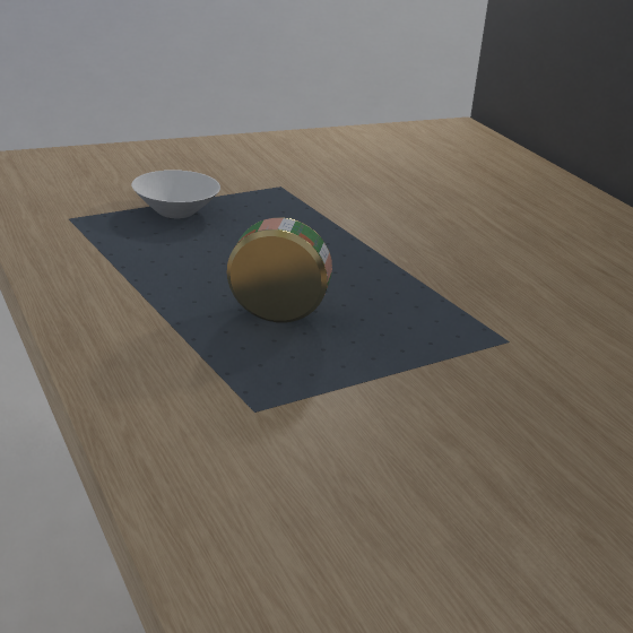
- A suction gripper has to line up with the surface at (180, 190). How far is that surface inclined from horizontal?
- 45°
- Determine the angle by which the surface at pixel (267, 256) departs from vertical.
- 0°
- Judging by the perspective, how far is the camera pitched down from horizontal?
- 28°
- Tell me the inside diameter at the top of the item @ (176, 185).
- 8.8 centimeters
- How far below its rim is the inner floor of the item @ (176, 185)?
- 2.6 centimeters
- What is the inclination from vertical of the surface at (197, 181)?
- 40°
